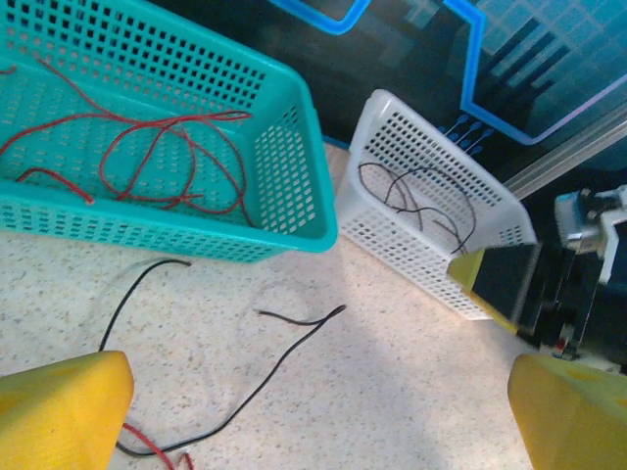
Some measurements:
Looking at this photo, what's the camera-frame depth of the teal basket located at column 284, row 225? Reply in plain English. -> Close to 16.1 in.
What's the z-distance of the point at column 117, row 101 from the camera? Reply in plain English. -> It's about 16.7 in away.
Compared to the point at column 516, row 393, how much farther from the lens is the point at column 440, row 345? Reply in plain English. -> Something like 17.0 in.
